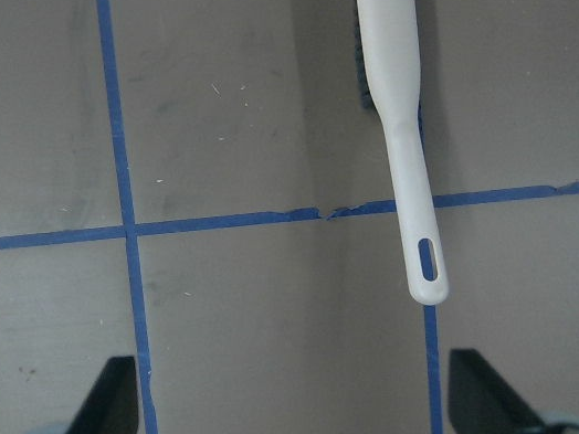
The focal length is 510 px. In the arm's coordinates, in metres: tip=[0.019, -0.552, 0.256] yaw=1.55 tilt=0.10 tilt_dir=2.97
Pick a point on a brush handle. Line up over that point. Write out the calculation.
Brush handle: at (409, 175)
Spot straight below the gripper: (264, 249)
Gap right in the picture ≈ 0.097 m
Gap up in the picture ≈ 0.058 m
Picture right, in the arm's axes = (cos(yaw), sin(yaw)) = (cos(1.55), sin(1.55)) = (0.021, 1.000)
Picture up, in the arm's axes = (-sin(yaw), cos(yaw)) = (-1.000, 0.021)
Move = gap right × picture right + gap up × picture up = 0.097 × (0.021, 1.000) + 0.058 × (-1.000, 0.021) = (-0.056, 0.098) m
New position = tip + move = (0.019, -0.552) + (-0.056, 0.098) = (-0.037, -0.454) m
Distance to move = √((-0.056)² + 0.098²) = 0.113 m
Already lined up (within 0.02 m)? 0.113 ≥ 0.02, so no
